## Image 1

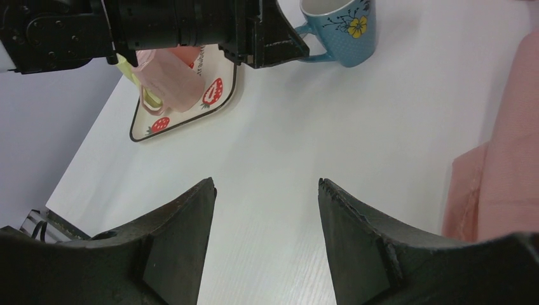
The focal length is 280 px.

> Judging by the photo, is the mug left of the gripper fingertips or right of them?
left
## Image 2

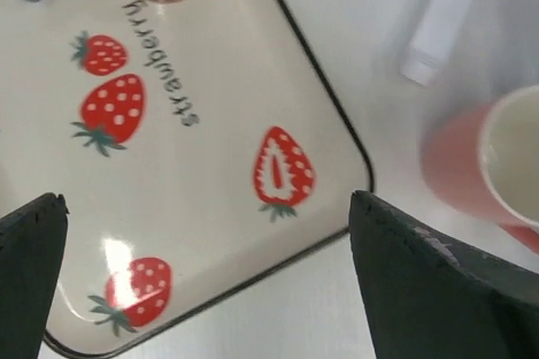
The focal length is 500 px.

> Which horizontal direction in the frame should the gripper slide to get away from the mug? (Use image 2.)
left
